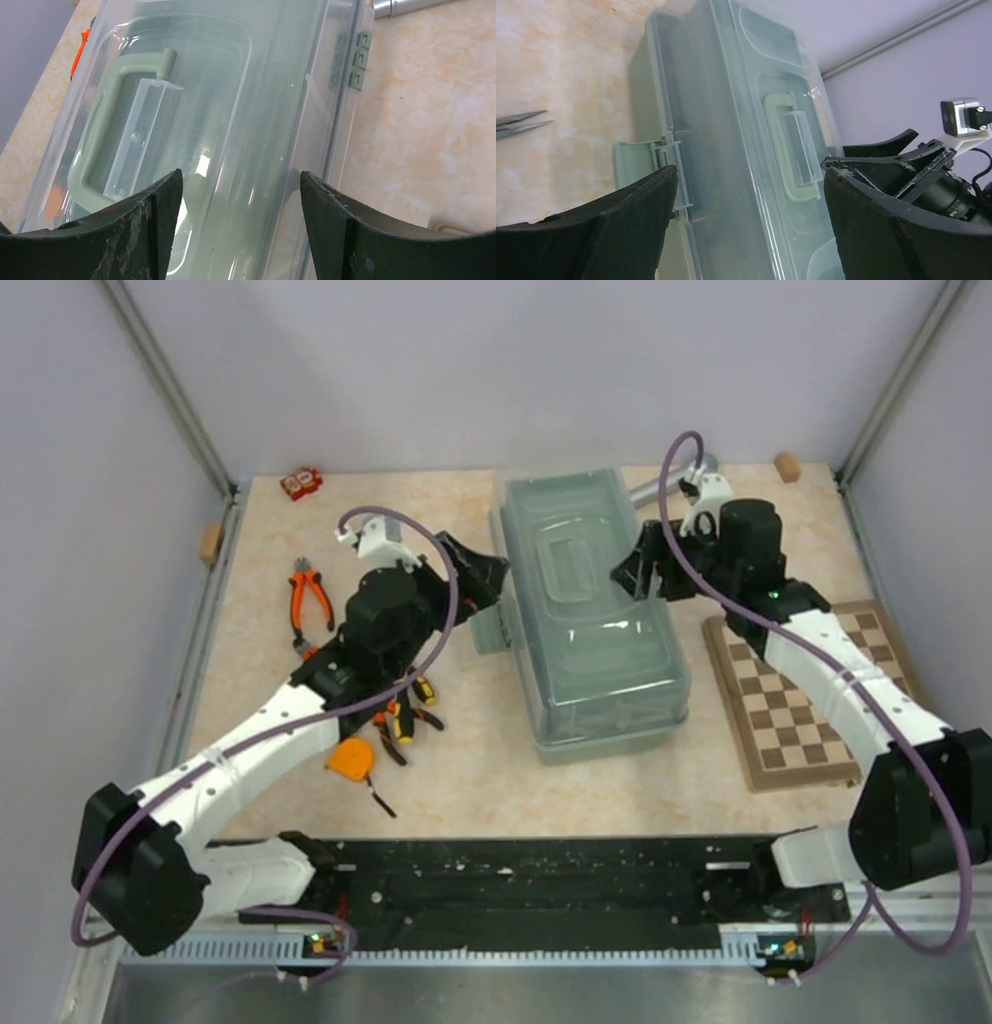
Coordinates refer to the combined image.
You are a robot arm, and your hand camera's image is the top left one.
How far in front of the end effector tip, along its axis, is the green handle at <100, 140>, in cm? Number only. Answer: 3.1
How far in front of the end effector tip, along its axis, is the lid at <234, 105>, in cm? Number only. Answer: 3.2
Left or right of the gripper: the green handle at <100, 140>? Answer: left
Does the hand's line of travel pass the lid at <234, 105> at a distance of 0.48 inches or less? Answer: No.
